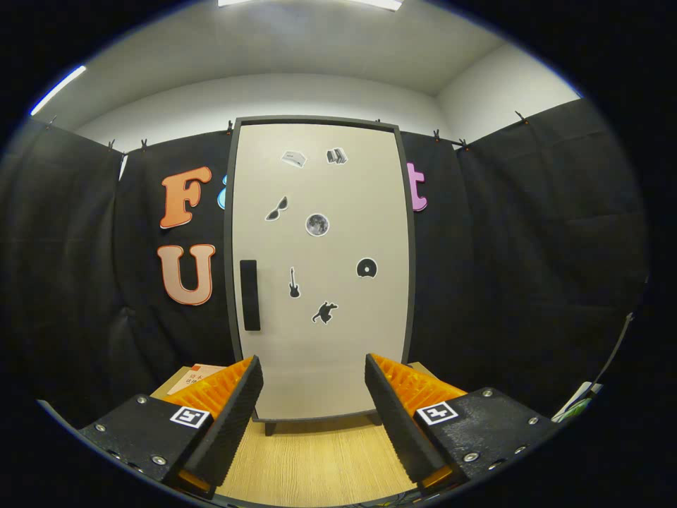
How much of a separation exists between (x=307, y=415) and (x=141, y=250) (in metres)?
1.05

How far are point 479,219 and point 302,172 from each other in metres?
0.97

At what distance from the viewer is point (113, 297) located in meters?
0.66

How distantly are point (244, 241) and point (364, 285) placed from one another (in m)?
0.25

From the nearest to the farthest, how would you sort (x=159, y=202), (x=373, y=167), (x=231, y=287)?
(x=231, y=287)
(x=373, y=167)
(x=159, y=202)

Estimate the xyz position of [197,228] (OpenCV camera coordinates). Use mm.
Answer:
(-605, -132, 860)

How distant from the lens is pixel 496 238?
2.969 ft

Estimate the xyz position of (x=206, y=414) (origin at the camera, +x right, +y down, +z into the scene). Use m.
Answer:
(-0.050, 0.073, 0.058)

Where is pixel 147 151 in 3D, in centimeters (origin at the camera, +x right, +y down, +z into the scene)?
(-99.2, -66.1, 79.3)

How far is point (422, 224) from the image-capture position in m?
1.07

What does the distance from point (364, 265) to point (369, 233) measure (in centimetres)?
7.3

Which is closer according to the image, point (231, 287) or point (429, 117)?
point (231, 287)

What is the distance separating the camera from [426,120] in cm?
117.0

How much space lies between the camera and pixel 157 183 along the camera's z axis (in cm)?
81.4

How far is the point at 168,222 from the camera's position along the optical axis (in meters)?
0.83

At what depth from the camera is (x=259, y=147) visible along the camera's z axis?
1.324 feet

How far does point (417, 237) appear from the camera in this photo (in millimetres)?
1065

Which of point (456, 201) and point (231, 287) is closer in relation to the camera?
point (231, 287)

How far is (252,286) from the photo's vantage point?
384 mm

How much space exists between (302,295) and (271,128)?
40.0 centimetres

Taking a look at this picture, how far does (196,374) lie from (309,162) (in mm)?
787

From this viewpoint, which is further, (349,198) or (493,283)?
(493,283)

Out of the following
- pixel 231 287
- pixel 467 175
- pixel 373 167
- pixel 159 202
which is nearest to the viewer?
pixel 231 287
